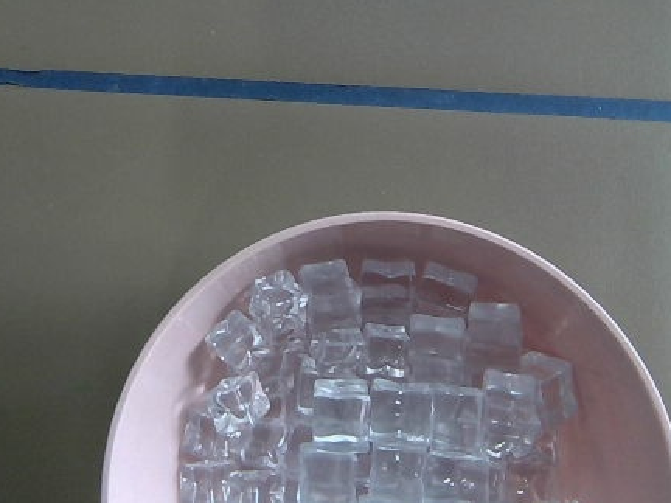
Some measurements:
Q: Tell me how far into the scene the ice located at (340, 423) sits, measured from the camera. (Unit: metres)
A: Approximately 0.296 metres.
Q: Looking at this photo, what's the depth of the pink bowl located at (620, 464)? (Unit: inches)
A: Approximately 10.8 inches.
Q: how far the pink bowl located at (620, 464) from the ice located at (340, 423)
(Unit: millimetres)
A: Approximately 109 millimetres.
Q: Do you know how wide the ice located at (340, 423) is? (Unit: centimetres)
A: Approximately 2.2 centimetres.
